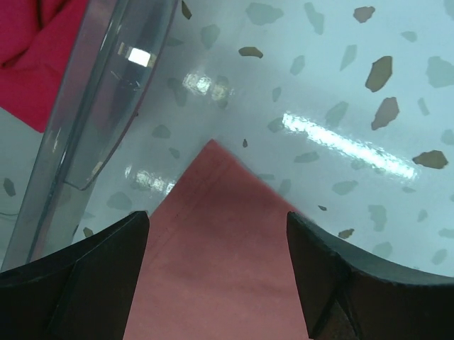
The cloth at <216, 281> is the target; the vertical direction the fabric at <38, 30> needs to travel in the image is down.
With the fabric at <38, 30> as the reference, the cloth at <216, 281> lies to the right in the picture.
